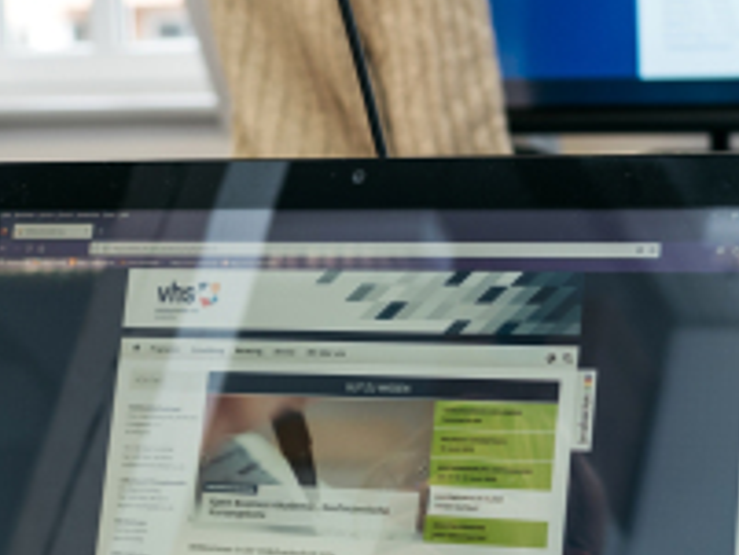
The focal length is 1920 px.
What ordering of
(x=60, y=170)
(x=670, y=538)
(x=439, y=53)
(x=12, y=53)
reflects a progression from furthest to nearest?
(x=12, y=53) → (x=439, y=53) → (x=60, y=170) → (x=670, y=538)

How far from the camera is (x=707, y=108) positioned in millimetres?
2708

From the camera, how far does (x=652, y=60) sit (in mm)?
2727

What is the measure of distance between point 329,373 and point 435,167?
0.38 ft

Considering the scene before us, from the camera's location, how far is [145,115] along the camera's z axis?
12.9 ft

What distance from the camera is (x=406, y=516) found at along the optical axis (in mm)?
890

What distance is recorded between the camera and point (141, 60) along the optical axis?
4.23m

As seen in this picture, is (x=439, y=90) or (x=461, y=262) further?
(x=439, y=90)

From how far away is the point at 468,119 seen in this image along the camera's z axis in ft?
6.40

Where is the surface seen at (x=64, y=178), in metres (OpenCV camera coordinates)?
(-0.16, -0.05, 1.01)

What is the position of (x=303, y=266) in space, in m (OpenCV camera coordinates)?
(-0.03, -0.01, 0.95)

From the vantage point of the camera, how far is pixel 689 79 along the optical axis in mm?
2708

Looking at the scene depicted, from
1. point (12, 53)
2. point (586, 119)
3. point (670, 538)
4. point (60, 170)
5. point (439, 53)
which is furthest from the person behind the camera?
point (12, 53)

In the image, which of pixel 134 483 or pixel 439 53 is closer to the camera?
pixel 134 483

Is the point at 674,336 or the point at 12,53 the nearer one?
the point at 674,336

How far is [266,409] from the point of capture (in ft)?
3.04

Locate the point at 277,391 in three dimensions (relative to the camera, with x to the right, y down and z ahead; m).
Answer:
(-0.04, 0.06, 0.93)

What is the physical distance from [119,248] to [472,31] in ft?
3.33

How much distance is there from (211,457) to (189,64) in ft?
10.9

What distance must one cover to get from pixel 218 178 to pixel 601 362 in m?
0.22

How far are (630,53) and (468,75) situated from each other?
2.77ft

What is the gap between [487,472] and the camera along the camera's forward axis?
2.90 feet

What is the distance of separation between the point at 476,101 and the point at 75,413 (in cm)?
105
